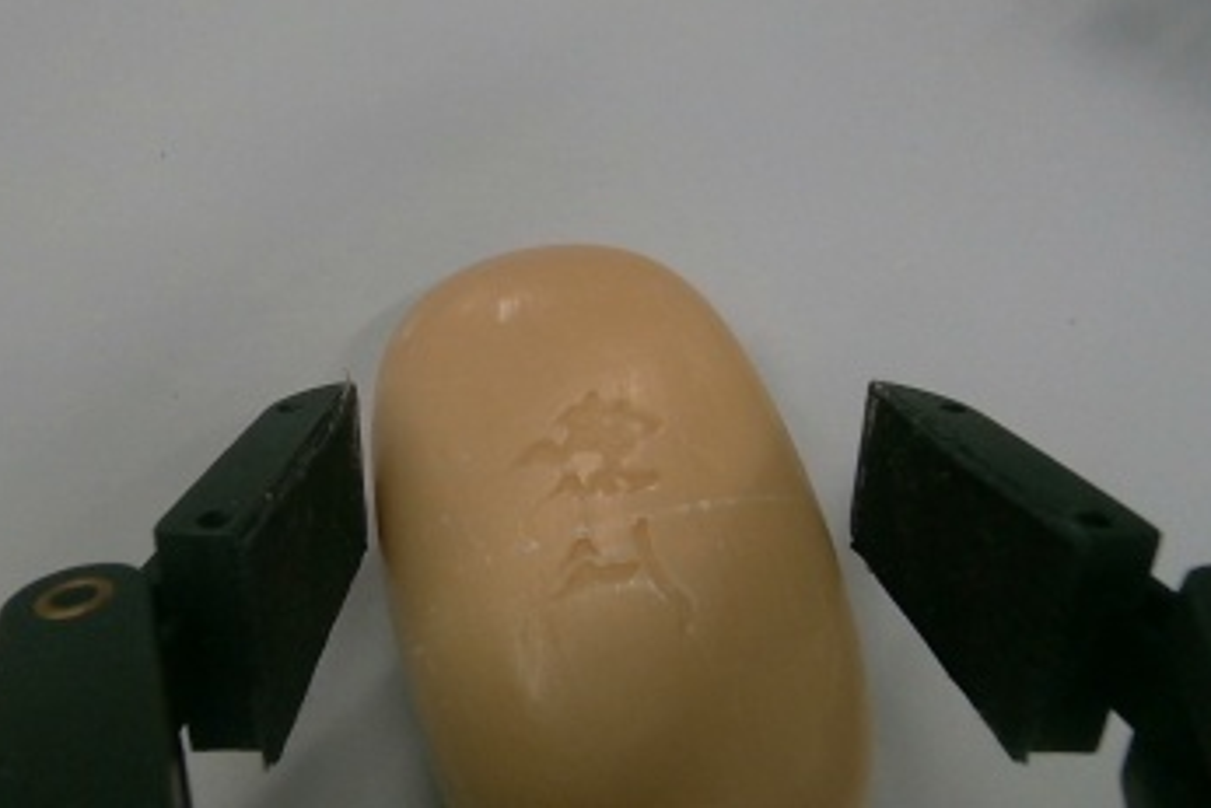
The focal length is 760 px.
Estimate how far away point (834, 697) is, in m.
0.079
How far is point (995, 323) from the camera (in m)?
0.135
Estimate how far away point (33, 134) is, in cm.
14.7
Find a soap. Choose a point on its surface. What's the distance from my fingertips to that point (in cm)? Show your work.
Where the fingertips would meet: at (593, 439), depth ≈ 11.4 cm
Soap: at (621, 529), depth ≈ 8.0 cm
Forward = object depth - fingertip depth = 8.0 - 11.4 = -3.4 cm
Right of the fingertips ≈ 0.0 cm
Down from the fingertips ≈ 0.7 cm
Distance = sqrt(forward^2 + right^2 + down^2) = sqrt((-3.4)^2 + 0.0^2 + 0.7^2) = 3.5 cm
